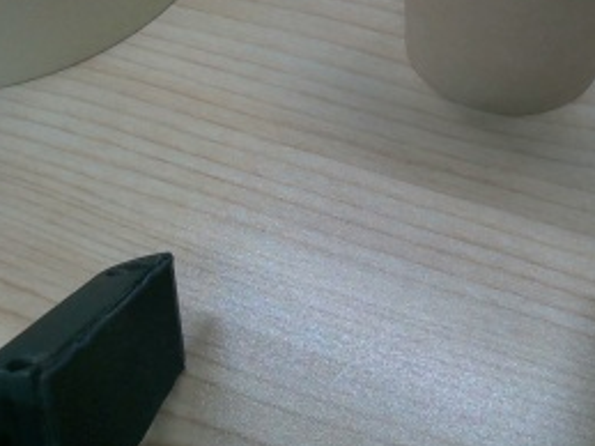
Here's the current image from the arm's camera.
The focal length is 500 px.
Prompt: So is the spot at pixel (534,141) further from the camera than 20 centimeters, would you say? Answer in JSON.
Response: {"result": false}

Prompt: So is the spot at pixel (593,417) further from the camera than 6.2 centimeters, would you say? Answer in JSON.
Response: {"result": true}

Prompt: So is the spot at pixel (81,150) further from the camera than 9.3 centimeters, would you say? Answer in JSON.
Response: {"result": true}

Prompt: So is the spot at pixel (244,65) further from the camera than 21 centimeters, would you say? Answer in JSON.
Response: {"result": false}

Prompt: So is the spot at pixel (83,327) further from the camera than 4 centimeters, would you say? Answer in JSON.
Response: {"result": true}

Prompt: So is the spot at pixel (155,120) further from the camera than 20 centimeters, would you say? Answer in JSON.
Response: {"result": false}

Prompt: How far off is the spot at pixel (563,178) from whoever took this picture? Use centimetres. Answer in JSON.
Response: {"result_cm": 11.1}

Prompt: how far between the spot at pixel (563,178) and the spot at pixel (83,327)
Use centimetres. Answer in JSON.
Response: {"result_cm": 10.3}

